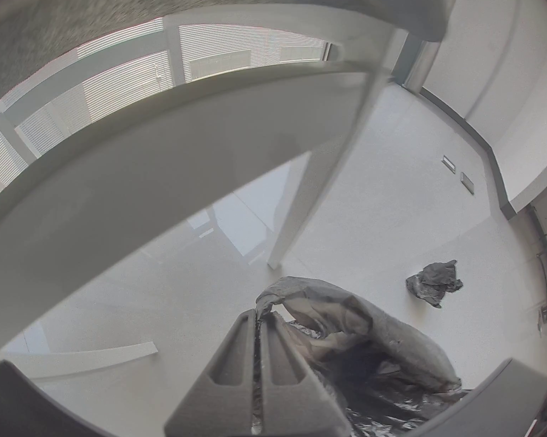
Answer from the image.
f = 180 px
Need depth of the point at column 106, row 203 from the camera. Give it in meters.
approx. 0.040 meters
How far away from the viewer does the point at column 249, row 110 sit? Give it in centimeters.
approx. 5.5 centimeters
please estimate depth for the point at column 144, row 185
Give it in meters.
approx. 0.047 meters
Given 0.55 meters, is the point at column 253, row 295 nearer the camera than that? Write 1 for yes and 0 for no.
1
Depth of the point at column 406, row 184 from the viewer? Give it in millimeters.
approx. 652 millimeters
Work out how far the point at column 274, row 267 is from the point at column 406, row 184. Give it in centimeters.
approx. 63.8 centimeters
